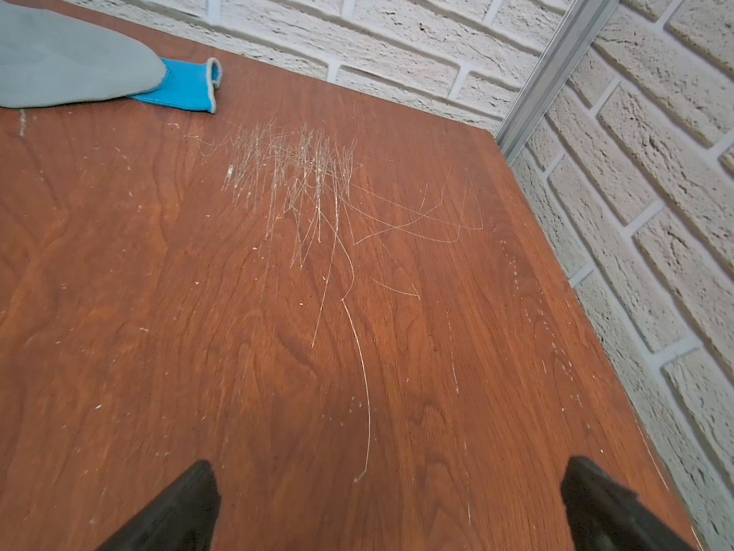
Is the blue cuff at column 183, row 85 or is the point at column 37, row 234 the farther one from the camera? blue cuff at column 183, row 85
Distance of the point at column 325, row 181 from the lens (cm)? 34.5
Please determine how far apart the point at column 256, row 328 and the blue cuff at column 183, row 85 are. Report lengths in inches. 9.9
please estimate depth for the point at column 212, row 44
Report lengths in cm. 43.2
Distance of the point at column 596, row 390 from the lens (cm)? 29.1
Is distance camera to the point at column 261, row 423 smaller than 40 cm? Yes
